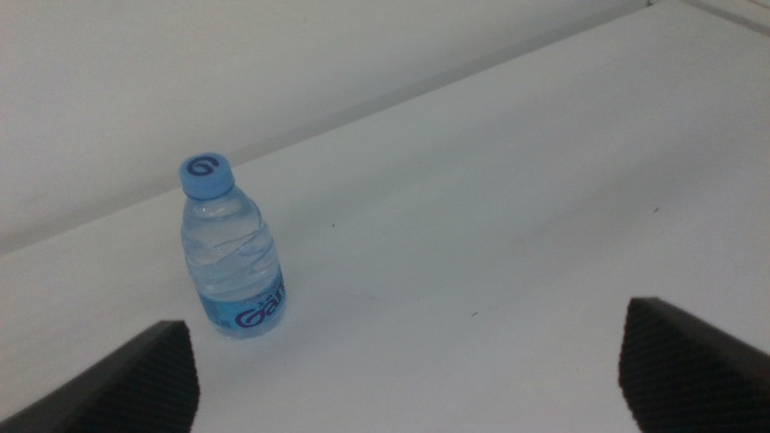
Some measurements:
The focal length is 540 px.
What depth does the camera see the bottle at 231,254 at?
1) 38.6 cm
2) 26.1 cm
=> 1
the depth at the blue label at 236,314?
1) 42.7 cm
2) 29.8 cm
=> 1
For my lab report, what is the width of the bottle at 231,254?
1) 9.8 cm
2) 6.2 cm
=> 2
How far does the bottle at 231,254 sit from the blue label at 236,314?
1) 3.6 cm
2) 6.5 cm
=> 2
